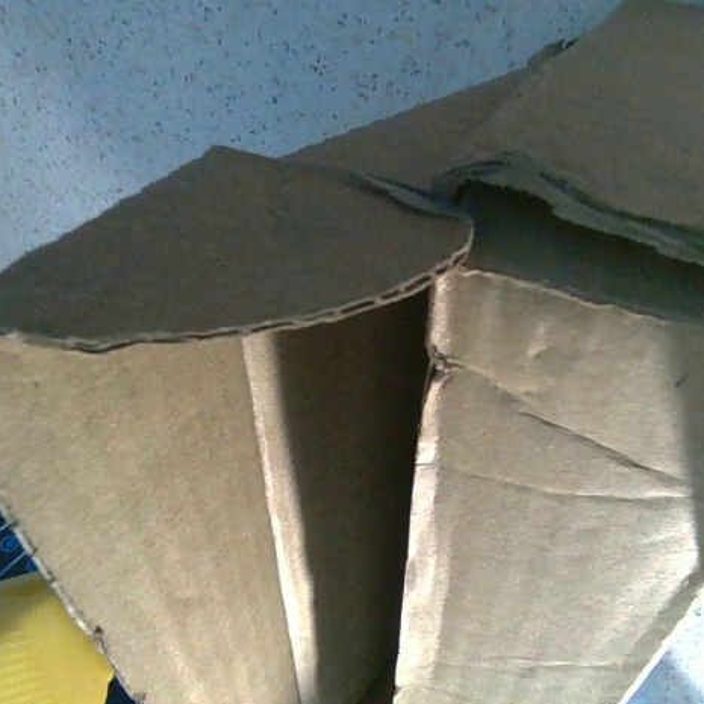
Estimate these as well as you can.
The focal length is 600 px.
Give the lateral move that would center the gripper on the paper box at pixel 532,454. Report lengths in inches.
right by 0.6
